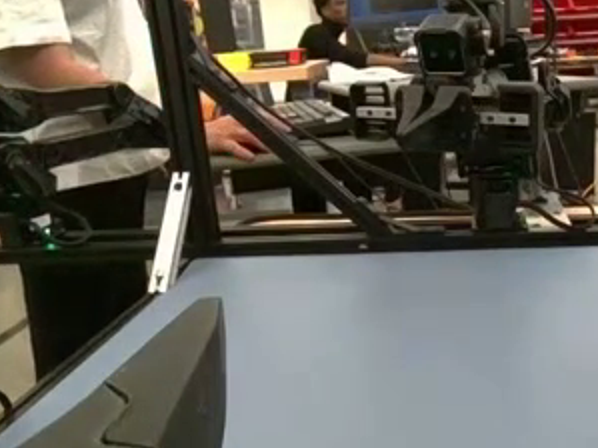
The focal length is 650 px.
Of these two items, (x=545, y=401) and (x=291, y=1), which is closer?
(x=545, y=401)

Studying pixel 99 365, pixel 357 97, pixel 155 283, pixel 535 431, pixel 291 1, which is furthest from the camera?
pixel 291 1

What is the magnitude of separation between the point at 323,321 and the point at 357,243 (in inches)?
8.15

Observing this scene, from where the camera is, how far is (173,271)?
0.770 m

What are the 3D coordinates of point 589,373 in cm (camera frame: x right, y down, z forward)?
(23.1, 11.9, 48.1)

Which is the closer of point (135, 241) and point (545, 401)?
point (545, 401)

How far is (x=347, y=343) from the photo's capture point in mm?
583

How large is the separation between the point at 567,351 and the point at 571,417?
0.332 feet

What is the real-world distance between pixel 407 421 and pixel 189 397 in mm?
398

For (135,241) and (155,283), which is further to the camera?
(135,241)

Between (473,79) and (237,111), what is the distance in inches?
12.16

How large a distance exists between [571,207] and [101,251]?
0.607 m

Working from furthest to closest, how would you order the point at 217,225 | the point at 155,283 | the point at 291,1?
the point at 291,1 → the point at 217,225 → the point at 155,283

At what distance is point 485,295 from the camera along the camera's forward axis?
651 millimetres

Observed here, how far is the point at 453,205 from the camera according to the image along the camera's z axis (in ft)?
2.830

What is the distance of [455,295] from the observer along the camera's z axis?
66.0cm

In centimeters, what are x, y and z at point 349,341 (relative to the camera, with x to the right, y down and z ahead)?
(4.7, 10.7, 58.7)

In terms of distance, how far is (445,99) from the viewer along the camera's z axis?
22.54 inches

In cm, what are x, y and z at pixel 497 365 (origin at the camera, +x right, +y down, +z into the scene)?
(16.3, 11.6, 51.0)

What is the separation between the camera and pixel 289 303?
684 mm

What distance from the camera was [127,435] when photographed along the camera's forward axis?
7.2 cm

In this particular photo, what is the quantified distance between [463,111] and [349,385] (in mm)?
265

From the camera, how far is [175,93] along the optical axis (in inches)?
31.44
